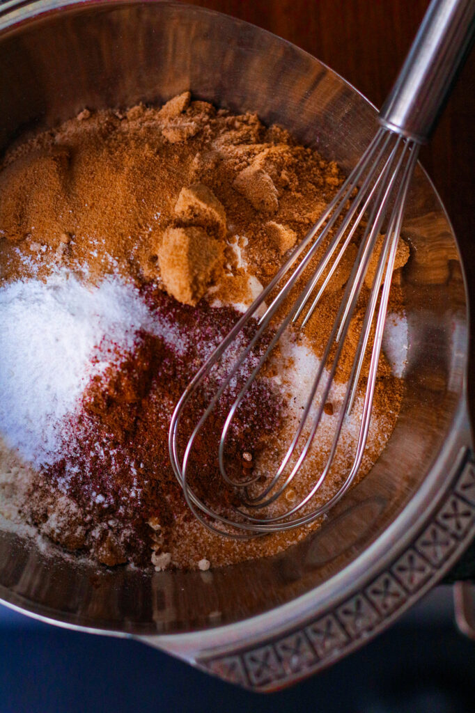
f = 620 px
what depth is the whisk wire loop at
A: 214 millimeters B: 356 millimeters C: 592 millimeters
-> A
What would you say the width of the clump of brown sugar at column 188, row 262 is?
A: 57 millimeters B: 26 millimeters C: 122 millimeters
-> B
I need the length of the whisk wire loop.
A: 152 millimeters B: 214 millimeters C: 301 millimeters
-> A
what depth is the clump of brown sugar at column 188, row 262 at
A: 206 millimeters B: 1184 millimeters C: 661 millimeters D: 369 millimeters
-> A
